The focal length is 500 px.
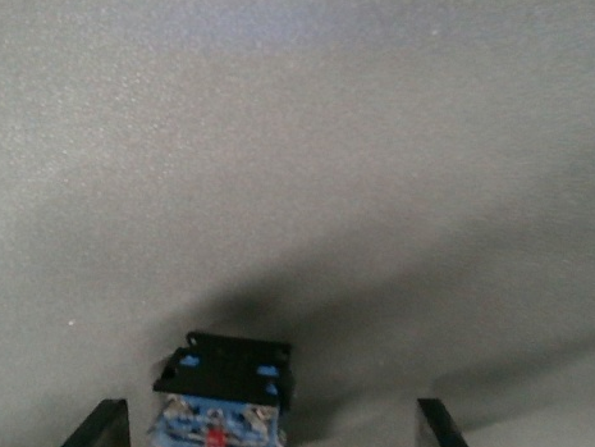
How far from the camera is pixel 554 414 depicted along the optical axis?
147 mm

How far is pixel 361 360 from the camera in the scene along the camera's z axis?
14.8 cm

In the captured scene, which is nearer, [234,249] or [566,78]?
[566,78]

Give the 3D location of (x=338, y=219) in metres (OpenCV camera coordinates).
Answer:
(0.011, -0.001, 0.134)

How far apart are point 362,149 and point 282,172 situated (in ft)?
0.071

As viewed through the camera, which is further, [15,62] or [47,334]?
[47,334]

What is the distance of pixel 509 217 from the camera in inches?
5.11

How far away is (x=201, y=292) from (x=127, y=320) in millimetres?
26

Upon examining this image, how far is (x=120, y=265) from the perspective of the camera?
14.5cm

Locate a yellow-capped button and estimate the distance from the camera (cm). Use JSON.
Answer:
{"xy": [222, 425], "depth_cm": 12.7}

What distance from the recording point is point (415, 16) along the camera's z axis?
11.7cm

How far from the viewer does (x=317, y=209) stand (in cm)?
13.4

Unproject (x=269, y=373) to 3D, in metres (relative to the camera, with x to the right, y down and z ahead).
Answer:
(-0.008, 0.042, 0.136)

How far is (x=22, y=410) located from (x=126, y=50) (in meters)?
0.126

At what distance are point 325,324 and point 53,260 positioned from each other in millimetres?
83

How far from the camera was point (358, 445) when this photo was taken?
0.519 ft

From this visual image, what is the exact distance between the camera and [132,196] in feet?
0.451
